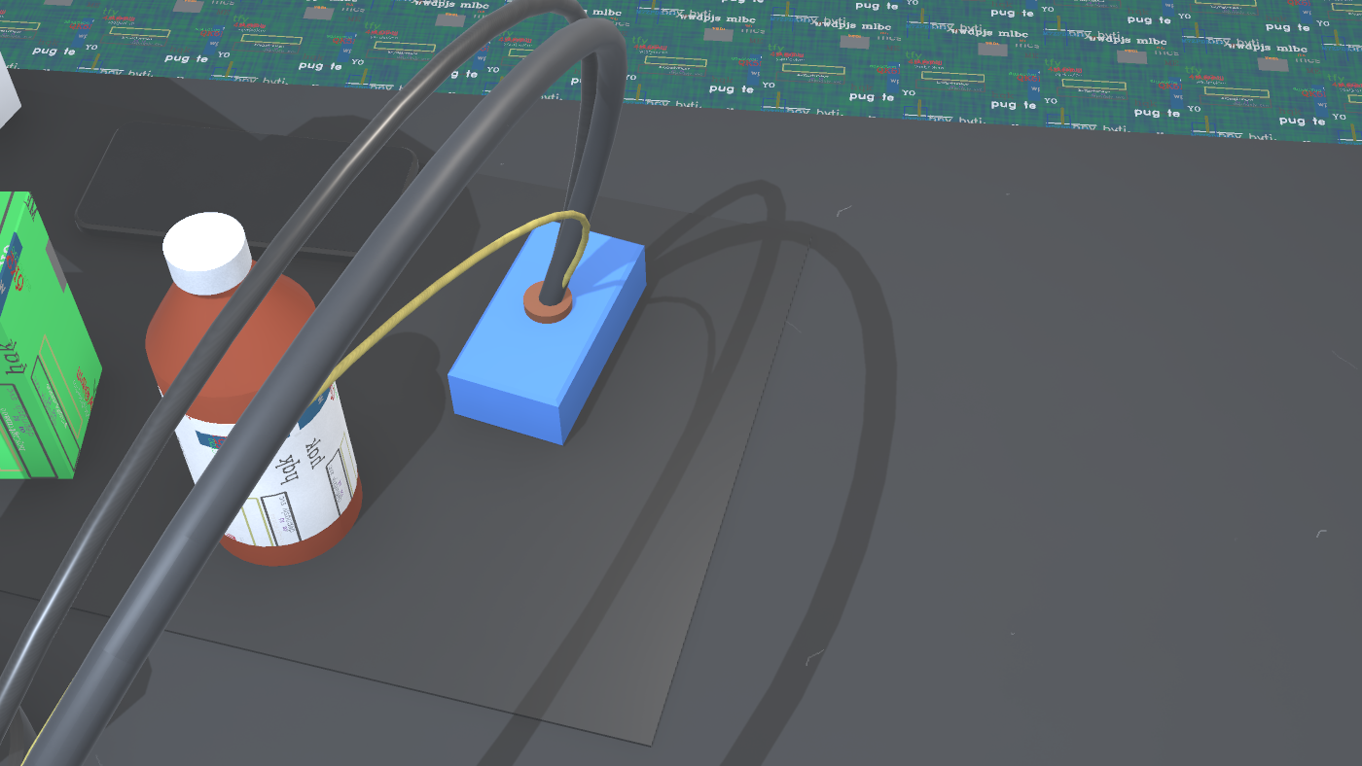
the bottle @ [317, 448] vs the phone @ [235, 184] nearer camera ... bottle
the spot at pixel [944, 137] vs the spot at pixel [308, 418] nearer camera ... spot at pixel [308, 418]
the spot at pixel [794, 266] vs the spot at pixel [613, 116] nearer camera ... spot at pixel [613, 116]
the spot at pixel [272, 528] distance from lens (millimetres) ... 772
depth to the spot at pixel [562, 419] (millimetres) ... 819
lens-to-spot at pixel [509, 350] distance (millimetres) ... 826
